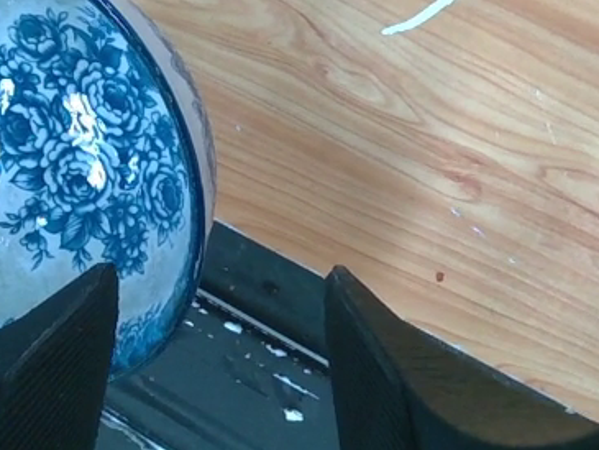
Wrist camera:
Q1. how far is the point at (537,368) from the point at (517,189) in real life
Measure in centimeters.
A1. 6.7

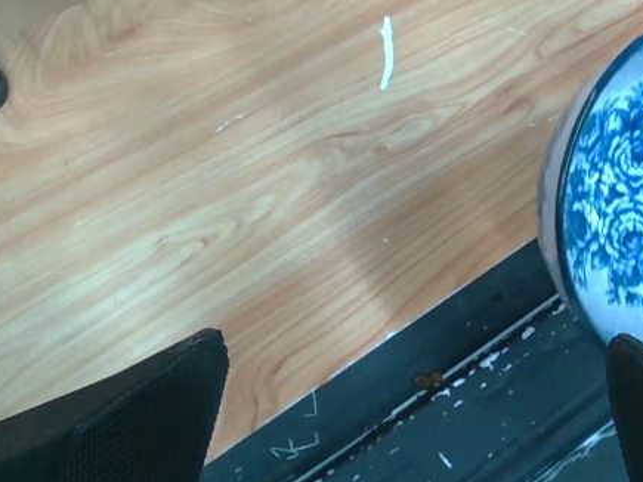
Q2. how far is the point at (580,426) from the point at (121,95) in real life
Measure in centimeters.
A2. 25.6

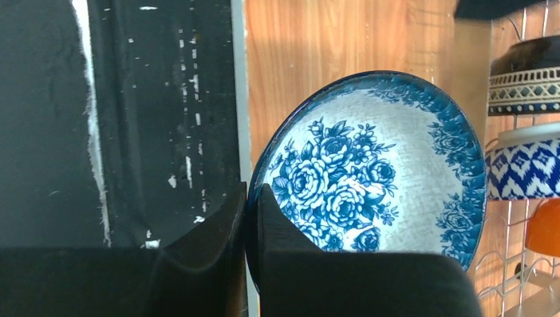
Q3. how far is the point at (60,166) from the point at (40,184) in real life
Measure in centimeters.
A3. 1.3

